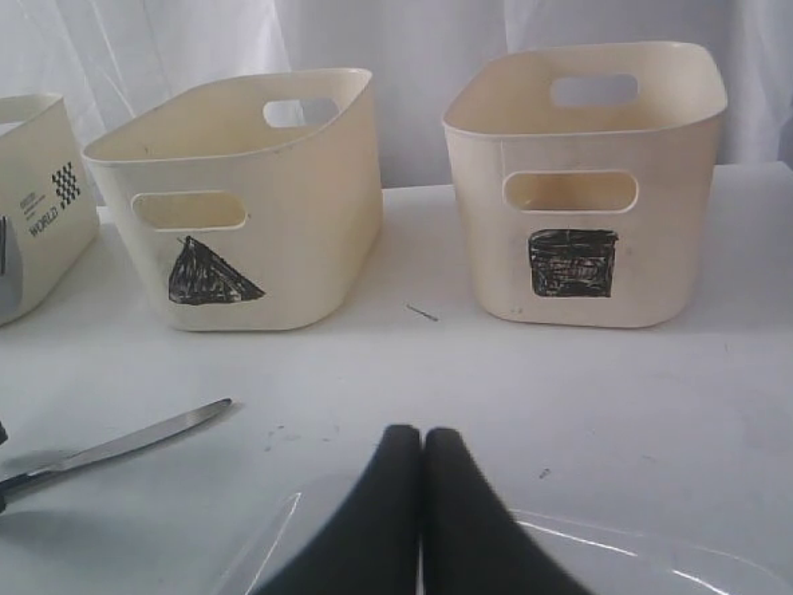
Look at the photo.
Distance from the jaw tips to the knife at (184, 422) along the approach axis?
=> about 31.5 centimeters
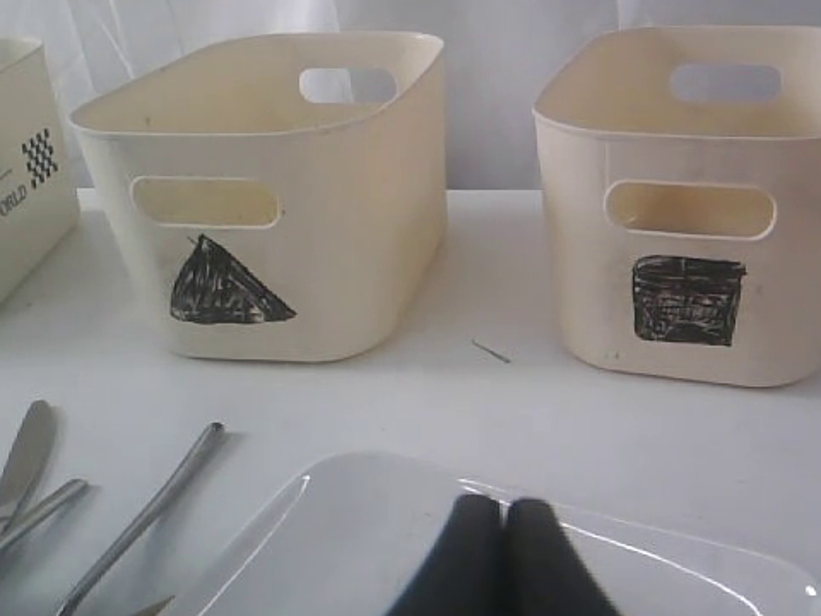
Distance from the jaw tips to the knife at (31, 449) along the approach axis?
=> about 27.7 centimeters
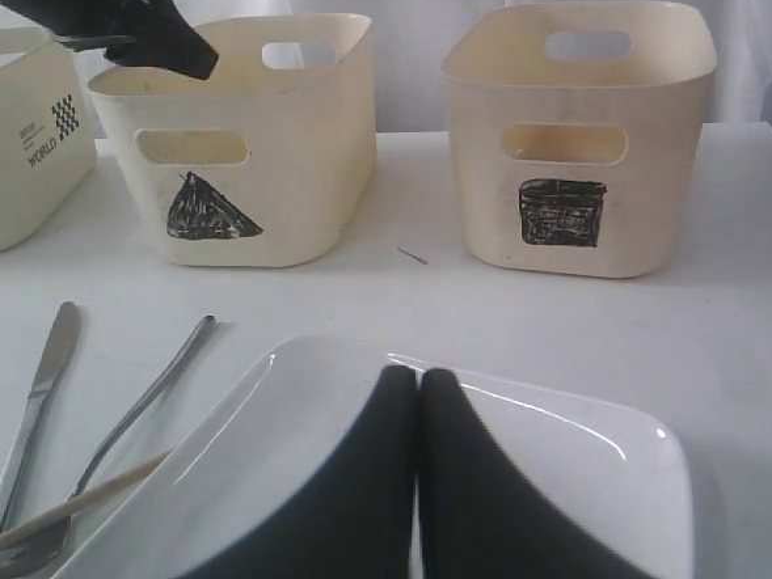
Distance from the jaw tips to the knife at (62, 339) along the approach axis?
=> about 27.4 centimeters
